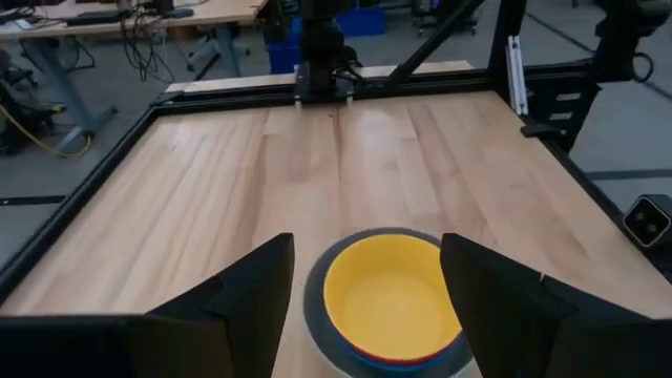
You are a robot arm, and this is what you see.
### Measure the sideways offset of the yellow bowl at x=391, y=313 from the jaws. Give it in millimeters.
right 36

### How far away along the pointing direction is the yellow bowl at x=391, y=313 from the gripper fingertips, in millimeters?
150

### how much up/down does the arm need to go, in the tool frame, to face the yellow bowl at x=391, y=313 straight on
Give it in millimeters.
down 149

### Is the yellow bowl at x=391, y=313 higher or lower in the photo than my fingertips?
lower

